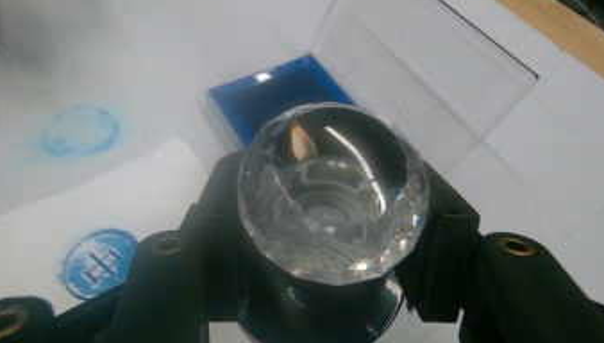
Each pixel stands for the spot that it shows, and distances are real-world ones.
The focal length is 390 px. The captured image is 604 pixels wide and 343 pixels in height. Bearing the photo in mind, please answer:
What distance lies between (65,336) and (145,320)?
1.8cm

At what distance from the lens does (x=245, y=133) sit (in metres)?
0.25

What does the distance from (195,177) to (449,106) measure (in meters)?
0.19

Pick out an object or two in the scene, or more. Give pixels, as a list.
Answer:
- faceted clear-glass knob [333, 192]

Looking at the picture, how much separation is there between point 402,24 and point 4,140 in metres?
0.28

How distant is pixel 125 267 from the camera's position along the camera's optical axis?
0.21 metres

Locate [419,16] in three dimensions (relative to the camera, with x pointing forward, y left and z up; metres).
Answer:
(0.248, -0.074, 0.098)

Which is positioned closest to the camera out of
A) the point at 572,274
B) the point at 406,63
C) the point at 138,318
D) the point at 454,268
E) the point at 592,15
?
the point at 138,318

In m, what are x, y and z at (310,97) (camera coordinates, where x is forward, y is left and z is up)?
(0.272, -0.005, 0.052)

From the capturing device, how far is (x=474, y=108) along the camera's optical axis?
275 millimetres

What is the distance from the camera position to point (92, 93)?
274 mm

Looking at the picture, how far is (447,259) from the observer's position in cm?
7.9

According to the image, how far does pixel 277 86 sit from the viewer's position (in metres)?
0.28

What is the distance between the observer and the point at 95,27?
1.029ft

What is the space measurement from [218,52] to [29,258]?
196 mm

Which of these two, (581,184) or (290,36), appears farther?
(290,36)

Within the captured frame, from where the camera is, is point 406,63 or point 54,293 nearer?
point 54,293

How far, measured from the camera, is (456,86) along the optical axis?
0.911 feet
